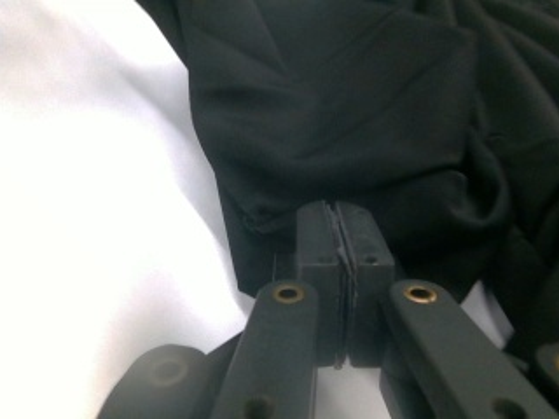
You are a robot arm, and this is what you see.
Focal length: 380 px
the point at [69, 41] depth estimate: 18.8 centimetres
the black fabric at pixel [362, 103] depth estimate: 10.1 centimetres
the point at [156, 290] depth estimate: 12.3 centimetres
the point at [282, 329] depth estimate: 6.0 centimetres
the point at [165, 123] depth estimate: 16.0 centimetres
